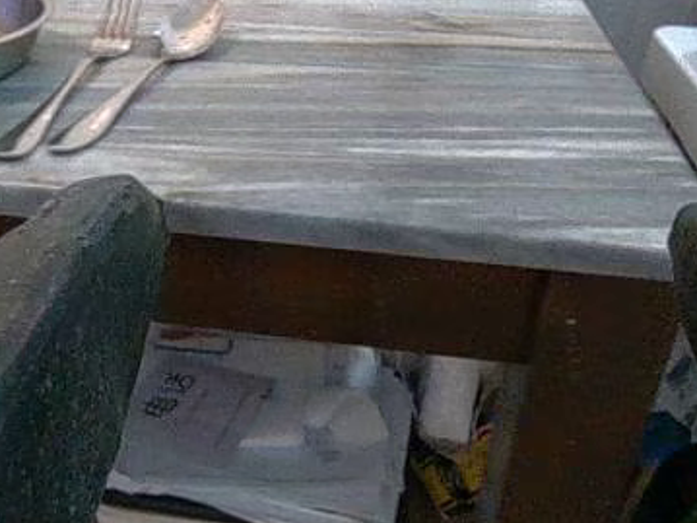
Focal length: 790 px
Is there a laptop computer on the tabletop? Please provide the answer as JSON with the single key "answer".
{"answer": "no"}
Along the viewing direction, how far away is the steel fork at (70,80)? Measure in cm. Digits only.
40.7
Need the closer of the spot at pixel (552,292) and the steel spoon at (195,28) to the camera.
spot at pixel (552,292)
Using depth, how far is the spot at pixel (113,339) from the spot at pixel (610,413)? Measure in cm. Digits only.
33.9
From the steel spoon at (195,28), how far is the steel fork at (70,80)? Measure in cm. Digits only.
8.5
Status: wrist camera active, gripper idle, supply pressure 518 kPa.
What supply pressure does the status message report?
518 kPa
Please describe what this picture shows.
The picture shows a table with a grey, streaked top and a brown wooden frame, with metal cutlery at the upper left and assorted white and yellow items visible beneath it.
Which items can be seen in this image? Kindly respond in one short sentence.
A fork, a spoon, part of a bowl, a table, and pale packaging beneath the table are visible.
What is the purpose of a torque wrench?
A torque wrench is used to tighten fasteners to a specified torque.
